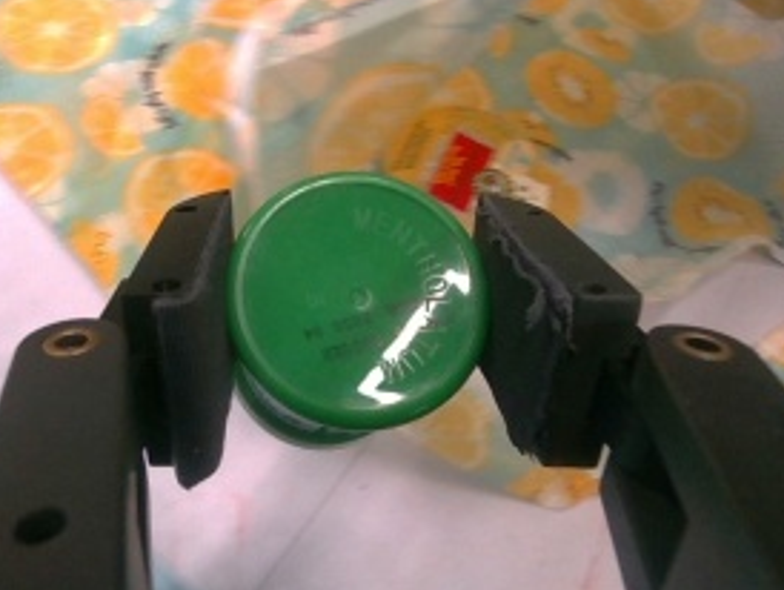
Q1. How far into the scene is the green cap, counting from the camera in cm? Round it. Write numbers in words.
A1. eight centimetres

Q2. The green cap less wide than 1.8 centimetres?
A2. no

